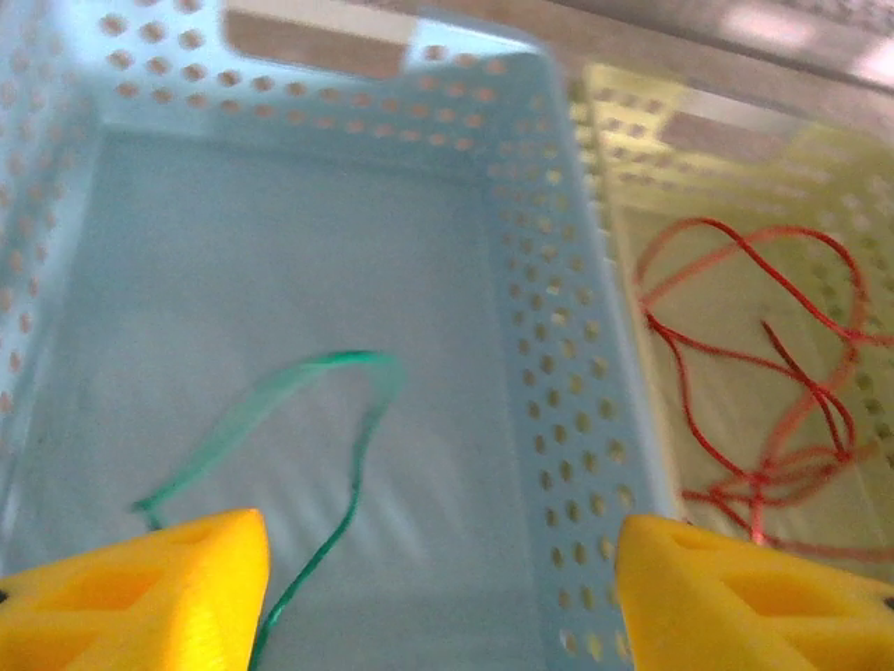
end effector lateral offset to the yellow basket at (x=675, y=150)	Right: 13.5 cm
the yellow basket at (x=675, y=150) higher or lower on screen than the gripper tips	Higher
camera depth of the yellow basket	31.7 cm
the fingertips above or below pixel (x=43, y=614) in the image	Above
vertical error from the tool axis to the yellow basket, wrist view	Up: 3.2 cm
